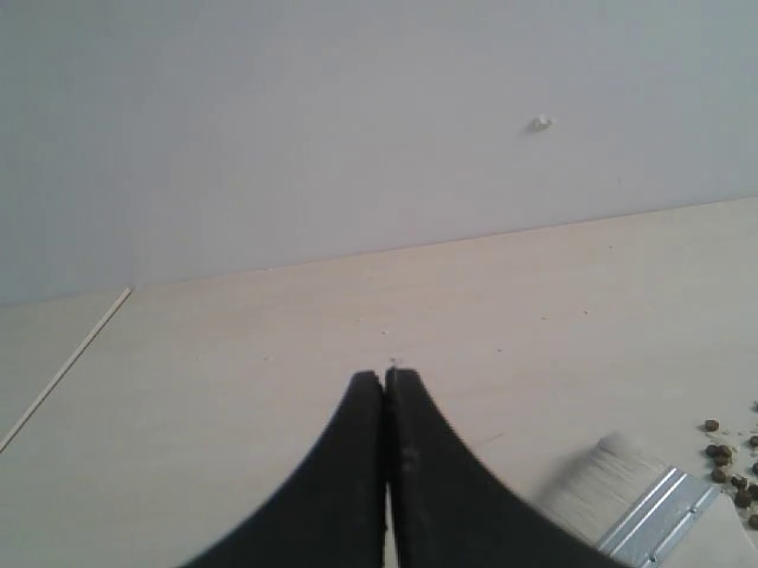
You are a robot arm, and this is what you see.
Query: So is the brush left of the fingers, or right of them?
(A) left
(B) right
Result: (B)
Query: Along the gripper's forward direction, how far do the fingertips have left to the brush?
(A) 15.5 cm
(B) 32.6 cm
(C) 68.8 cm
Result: (A)
